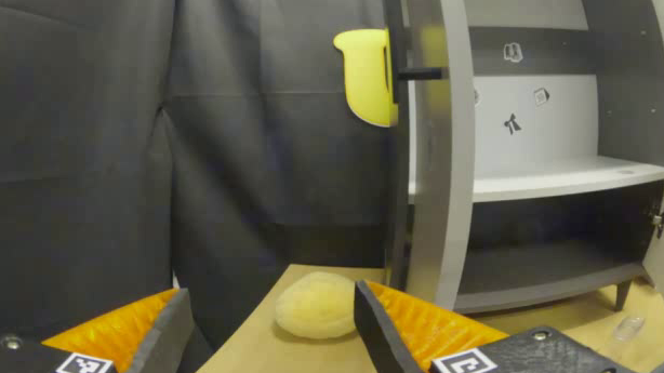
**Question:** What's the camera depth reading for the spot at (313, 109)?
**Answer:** ~883 millimeters

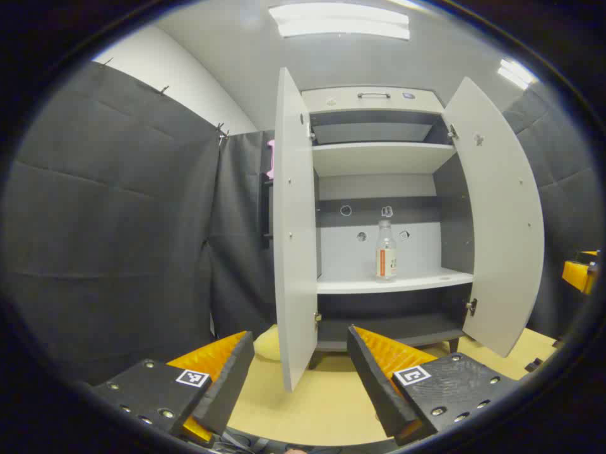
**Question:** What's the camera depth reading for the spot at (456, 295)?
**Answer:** ~512 millimeters

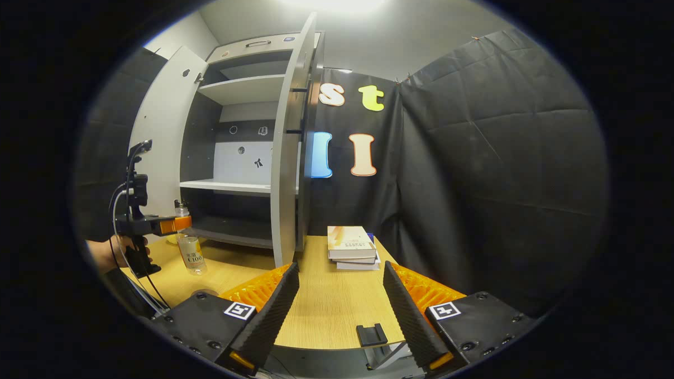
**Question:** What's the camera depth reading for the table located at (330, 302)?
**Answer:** ~420 millimeters

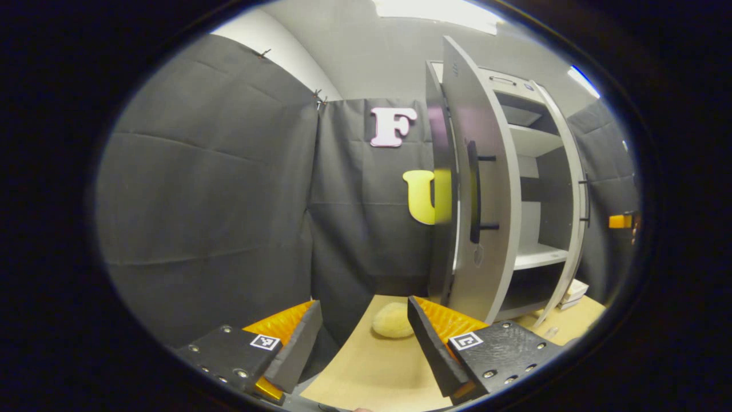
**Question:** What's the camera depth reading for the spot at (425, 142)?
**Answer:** ~947 millimeters

